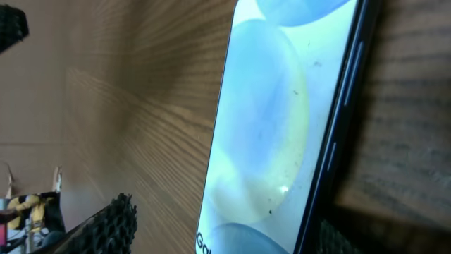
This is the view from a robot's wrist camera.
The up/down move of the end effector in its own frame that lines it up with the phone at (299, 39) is 6.5 centimeters up.
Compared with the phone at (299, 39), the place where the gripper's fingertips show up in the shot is lower.
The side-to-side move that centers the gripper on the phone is 2.9 centimeters right.
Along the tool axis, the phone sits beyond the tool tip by 2.1 centimeters.
